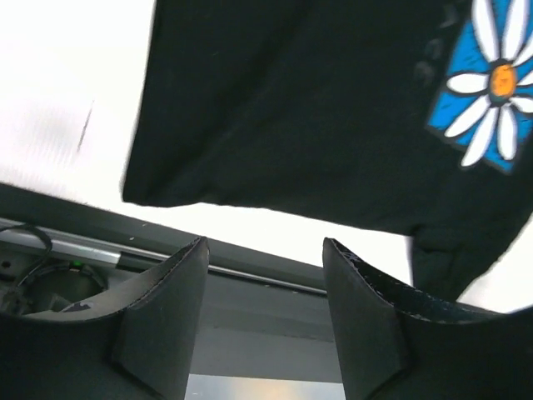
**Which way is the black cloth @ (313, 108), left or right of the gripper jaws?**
Right

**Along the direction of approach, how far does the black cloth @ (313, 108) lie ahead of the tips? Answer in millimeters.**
206 millimeters

